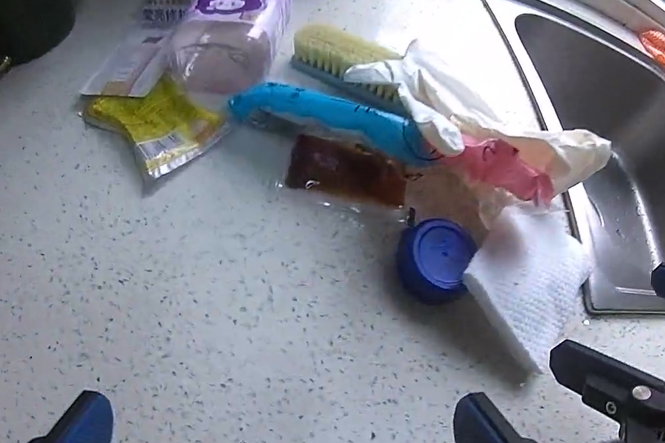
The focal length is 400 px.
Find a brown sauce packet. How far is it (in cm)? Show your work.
Location: (346, 172)
Opposite edges: (290, 159), (405, 182)
Size in the image = sqrt((405 - 290)**2 + (182 - 159)**2) = 117 px
True size ~ 6.7 cm
Depth = focal length * true size / size in the image = 400 * 6.7 / 117 = 22.9 cm
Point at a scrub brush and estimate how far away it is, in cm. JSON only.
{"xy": [339, 51], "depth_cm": 22.9}
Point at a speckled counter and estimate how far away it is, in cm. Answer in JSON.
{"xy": [142, 333], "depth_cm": 19.0}
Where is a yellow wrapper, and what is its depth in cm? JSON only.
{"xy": [156, 124], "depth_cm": 22.8}
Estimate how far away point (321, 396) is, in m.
0.182
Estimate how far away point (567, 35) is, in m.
0.324
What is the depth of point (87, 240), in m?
0.206
